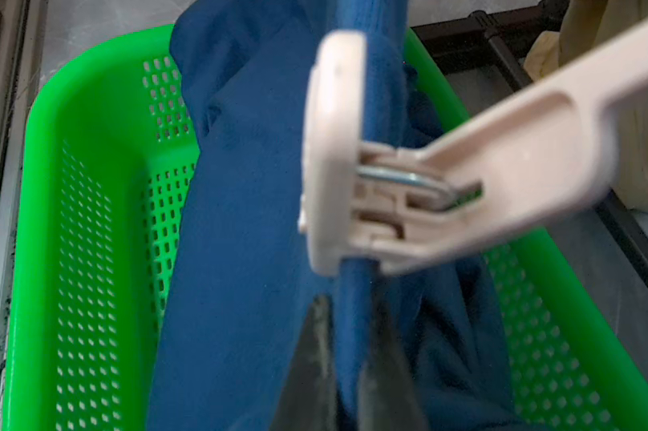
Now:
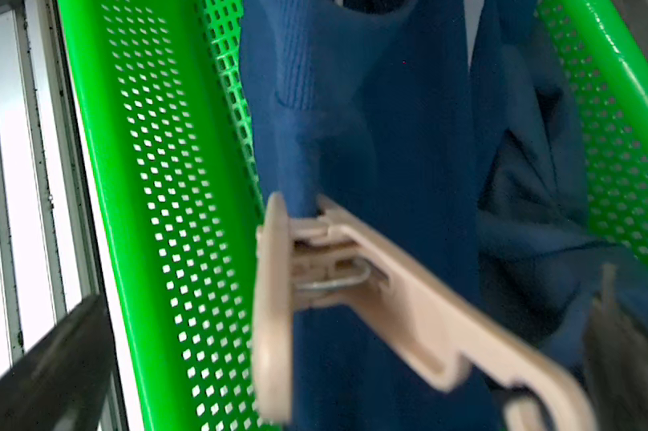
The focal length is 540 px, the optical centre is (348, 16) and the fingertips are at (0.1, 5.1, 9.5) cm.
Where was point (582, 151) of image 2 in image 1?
[504, 342]
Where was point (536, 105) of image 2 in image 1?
[457, 281]
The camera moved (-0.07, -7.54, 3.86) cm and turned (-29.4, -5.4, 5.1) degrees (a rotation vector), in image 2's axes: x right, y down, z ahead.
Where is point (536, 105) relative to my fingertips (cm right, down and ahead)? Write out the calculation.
Match in image 1: (457, 281)
Lens distortion: small, but non-square pixels can throw off triangulation
Depth by eye ≈ 28.5 cm
Right of the camera ≈ 10.0 cm
Down from the camera ≈ 4.4 cm
Offset = (right, down, depth) - fingertips = (10.0, 4.4, 28.5) - (0.1, 5.1, 9.5) = (9.9, -0.7, 19.0) cm
Would the fingertips close on that exact spot? no
